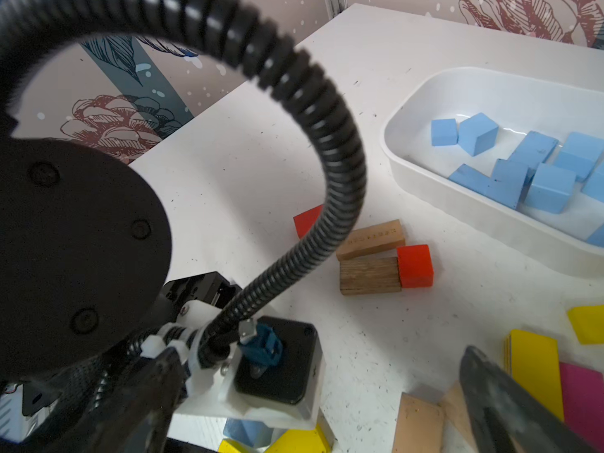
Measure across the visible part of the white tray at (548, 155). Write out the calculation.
Actual size ≈ 17.1 cm
Edges: (528, 255), (564, 84)
Size in the image = sqrt((564 - 528)^2 + (255 - 84)^2) = 175 px
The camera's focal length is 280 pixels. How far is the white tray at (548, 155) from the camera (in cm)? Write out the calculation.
Depth = focal length * actual size / size in the image = 280 * 17.1 / 175 = 27.4 cm
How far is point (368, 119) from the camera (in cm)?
43.3
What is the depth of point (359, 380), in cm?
24.4
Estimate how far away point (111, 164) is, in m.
0.090
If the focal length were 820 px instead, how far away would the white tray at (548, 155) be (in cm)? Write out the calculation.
Depth = focal length * actual size / size in the image = 820 * 17.1 / 175 = 80.1 cm
